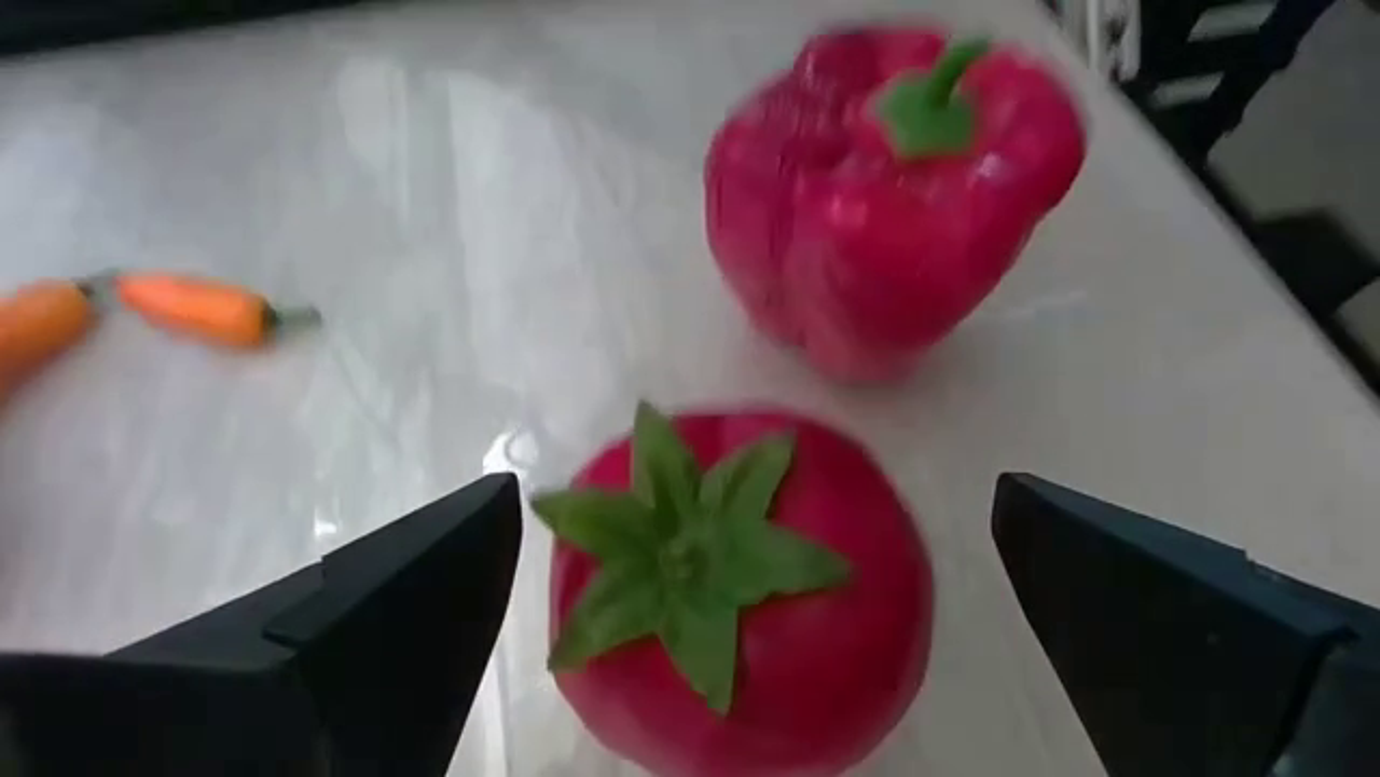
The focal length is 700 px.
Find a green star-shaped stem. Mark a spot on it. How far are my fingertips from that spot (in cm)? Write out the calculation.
Where the fingertips would meet: pixel (760, 517), depth ≈ 11.0 cm
Green star-shaped stem: pixel (744, 583), depth ≈ 9.6 cm
Forward = object depth - fingertip depth = 9.6 - 11.0 = -1.4 cm
Right of the fingertips ≈ -0.3 cm
Down from the fingertips ≈ 0.7 cm
Distance = sqrt(forward^2 + right^2 + down^2) = sqrt((-1.4)^2 + (-0.3)^2 + 0.7^2) = 1.6 cm
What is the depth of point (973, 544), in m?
0.161
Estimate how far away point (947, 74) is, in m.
0.130
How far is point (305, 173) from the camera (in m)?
0.229
